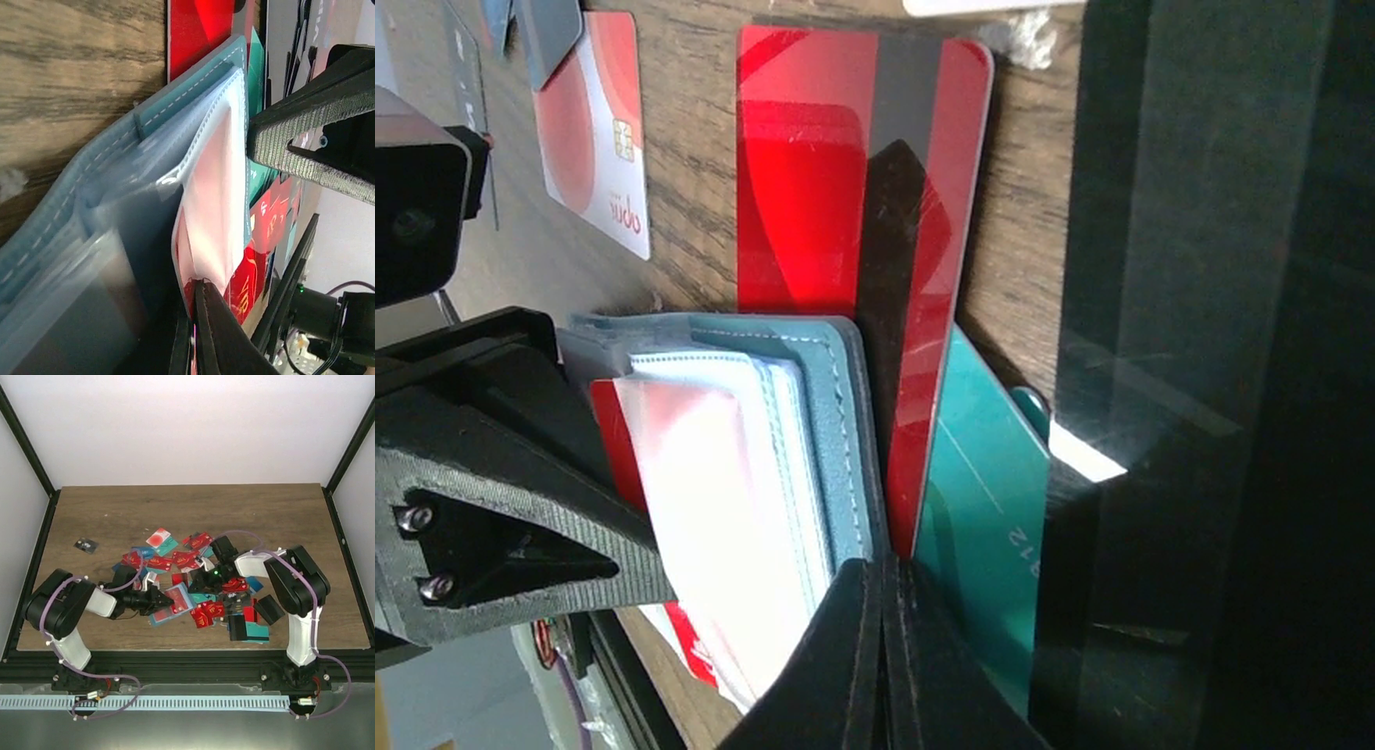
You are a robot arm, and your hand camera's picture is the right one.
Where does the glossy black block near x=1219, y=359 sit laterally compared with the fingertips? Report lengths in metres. I need to move sideways to line up with the glossy black block near x=1219, y=359, and the move is 0.029 m to the right.
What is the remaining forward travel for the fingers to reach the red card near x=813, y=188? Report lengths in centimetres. Moving straight along its axis, the tool tip reaches the level of the red card near x=813, y=188 after 2.3 cm.
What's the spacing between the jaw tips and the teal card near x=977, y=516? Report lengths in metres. The gap between the jaw tips and the teal card near x=977, y=516 is about 0.025 m.
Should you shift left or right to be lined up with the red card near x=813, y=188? In the photo, the red card near x=813, y=188 is found to the left of the gripper.
